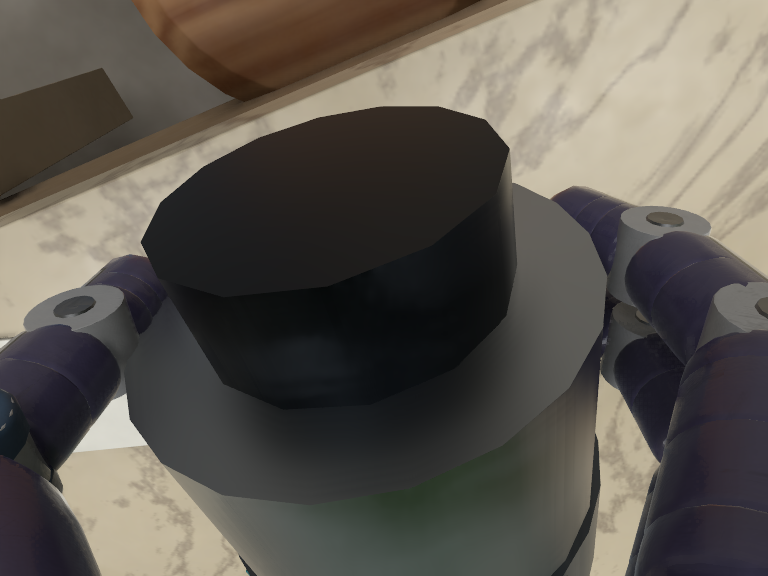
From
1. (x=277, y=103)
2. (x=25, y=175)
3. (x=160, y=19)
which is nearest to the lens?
(x=277, y=103)

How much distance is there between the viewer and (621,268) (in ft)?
0.335

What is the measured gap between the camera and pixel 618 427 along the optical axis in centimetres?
52.6

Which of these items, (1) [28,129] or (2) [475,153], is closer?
(2) [475,153]

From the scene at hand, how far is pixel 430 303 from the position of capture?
0.075m

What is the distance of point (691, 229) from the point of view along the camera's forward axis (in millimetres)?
96

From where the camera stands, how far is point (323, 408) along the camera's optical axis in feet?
0.274

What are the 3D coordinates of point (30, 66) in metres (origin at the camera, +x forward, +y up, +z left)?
(1.117, 0.489, 0.780)

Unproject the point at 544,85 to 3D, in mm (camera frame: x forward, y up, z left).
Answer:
(349, 140, -111)

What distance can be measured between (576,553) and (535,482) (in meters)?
0.044

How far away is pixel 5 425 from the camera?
0.073m

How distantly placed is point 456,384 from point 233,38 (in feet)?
1.784

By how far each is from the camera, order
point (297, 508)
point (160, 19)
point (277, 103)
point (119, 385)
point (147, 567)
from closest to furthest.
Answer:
point (297, 508), point (119, 385), point (277, 103), point (160, 19), point (147, 567)

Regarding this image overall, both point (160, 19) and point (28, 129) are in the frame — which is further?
point (28, 129)

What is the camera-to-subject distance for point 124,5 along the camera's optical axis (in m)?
1.067

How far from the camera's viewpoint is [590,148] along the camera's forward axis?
0.374 m

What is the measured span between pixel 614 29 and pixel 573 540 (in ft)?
1.097

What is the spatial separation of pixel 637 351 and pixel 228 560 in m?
0.644

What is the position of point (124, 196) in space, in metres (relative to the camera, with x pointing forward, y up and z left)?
(0.375, 0.068, 0.192)

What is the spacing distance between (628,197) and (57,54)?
48.58 inches

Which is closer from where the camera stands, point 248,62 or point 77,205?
point 77,205

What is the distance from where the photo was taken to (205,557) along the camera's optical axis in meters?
0.606
